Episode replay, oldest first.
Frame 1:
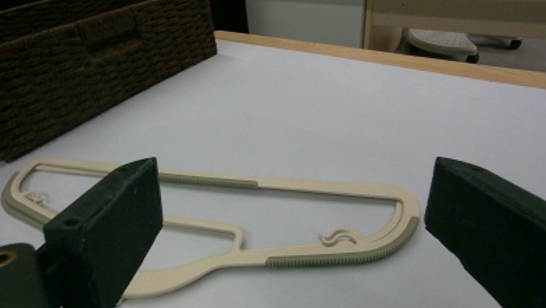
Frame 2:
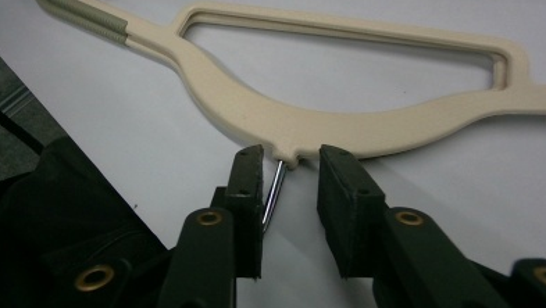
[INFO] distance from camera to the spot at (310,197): 4.4 inches
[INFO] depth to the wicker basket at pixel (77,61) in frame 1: 14.7 inches
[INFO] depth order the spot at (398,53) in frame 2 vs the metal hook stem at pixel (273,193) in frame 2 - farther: the spot at (398,53) in frame 2
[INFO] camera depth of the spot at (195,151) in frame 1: 13.3 inches
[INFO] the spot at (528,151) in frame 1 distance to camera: 11.2 inches
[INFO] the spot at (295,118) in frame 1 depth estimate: 14.5 inches
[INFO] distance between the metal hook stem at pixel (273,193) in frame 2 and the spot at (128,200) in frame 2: 2.3 inches
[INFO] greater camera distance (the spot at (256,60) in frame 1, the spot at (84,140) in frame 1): the spot at (256,60) in frame 1
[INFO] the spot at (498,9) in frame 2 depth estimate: 5.5 inches
